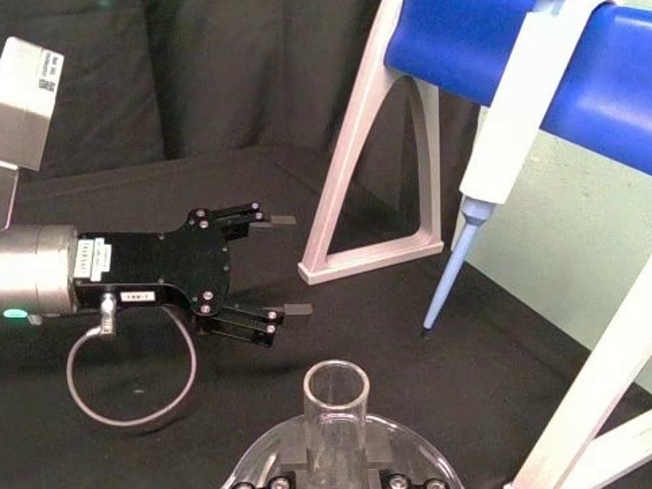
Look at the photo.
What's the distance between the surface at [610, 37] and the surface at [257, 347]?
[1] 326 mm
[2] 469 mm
1
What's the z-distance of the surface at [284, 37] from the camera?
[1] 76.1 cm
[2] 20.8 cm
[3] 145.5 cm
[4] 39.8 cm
1
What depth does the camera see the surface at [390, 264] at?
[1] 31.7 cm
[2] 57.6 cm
2
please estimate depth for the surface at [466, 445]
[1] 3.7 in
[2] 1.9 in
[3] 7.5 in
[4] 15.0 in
4
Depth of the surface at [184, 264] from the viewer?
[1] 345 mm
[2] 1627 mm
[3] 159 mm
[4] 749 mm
1
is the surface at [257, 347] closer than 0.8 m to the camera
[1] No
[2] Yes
2
